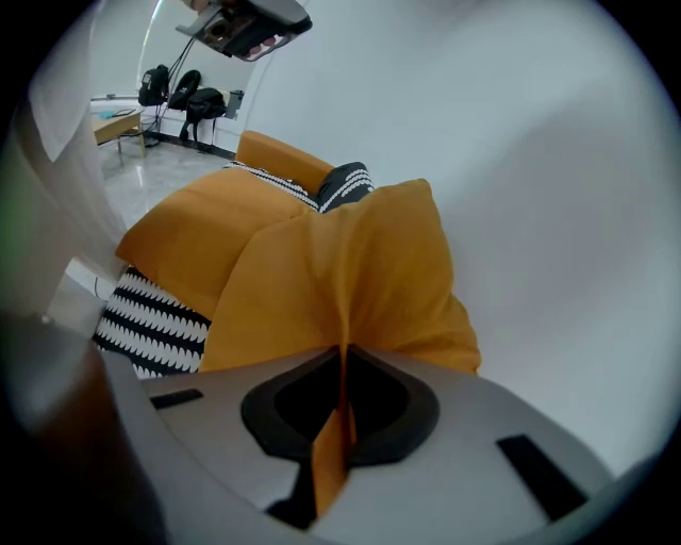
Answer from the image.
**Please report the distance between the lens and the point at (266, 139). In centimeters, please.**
Approximately 66.6 centimeters

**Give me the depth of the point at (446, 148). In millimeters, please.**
Approximately 298 millimeters

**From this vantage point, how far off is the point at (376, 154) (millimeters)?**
Approximately 667 millimeters

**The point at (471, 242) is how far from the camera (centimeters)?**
Approximately 21.2 centimeters

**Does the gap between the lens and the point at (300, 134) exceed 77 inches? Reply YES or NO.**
NO

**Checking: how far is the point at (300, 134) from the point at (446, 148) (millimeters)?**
Approximately 1333 millimeters

